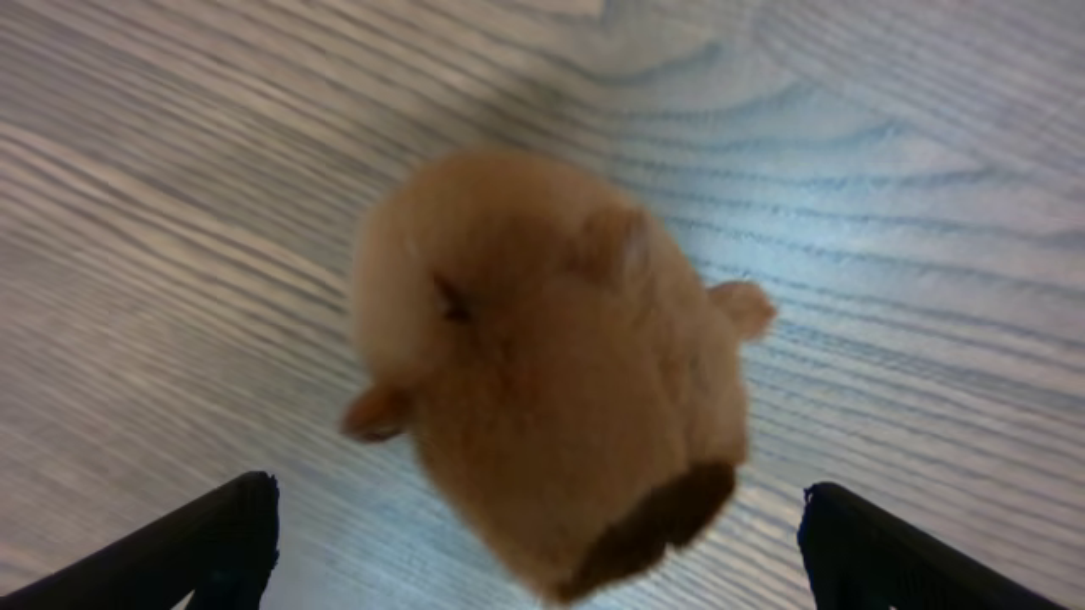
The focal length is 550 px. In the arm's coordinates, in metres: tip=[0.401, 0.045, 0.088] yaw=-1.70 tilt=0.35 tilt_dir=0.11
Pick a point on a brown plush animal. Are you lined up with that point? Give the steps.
Brown plush animal: pixel (548, 339)
Going straight down, the gripper lands at: (539, 501)
Error right in the picture: about 0.001 m
Error up in the picture: about 0.029 m
Picture right, in the arm's axes = (cos(yaw), sin(yaw)) = (cos(-1.70), sin(-1.70)) = (-0.129, -0.992)
Picture up, in the arm's axes = (-sin(yaw), cos(yaw)) = (0.992, -0.129)
Move = error right * picture right + error up * picture up = 0.001 * (-0.129, -0.992) + 0.029 * (0.992, -0.129) = (0.029, -0.005) m
New position = tip + move = (0.401, 0.045) + (0.029, -0.005) = (0.430, 0.040) m
Distance to move = sqrt(0.029^2 + (-0.005)^2) = 0.029 m
Lined up (within 0.02 m)? 0.029 >= 0.02, so no
